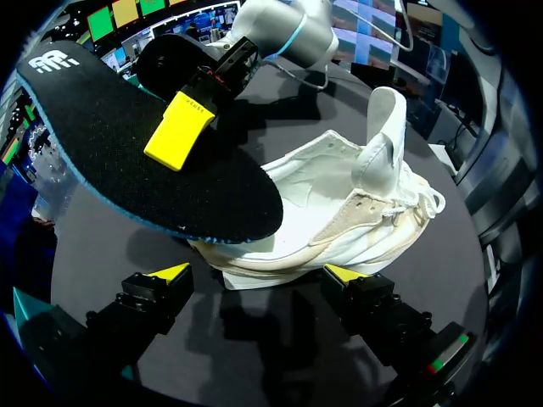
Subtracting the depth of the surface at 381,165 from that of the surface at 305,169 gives 63 mm.
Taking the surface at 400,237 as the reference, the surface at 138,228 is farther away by 87 mm.
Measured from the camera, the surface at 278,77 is 488 mm away.
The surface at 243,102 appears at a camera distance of 395 mm.
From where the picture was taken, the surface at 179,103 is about 78 mm away.
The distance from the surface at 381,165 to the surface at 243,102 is 405 mm.
